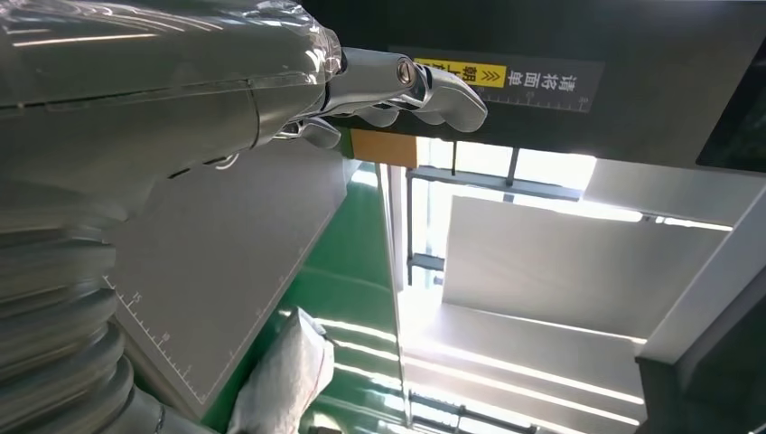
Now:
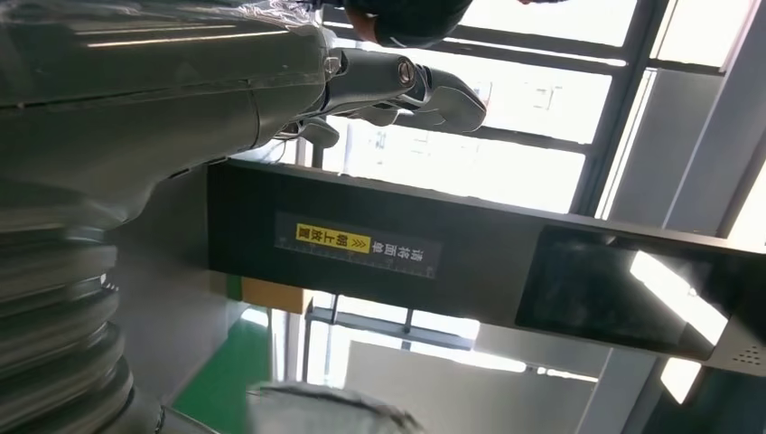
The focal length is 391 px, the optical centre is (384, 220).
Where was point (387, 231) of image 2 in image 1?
[527, 56]
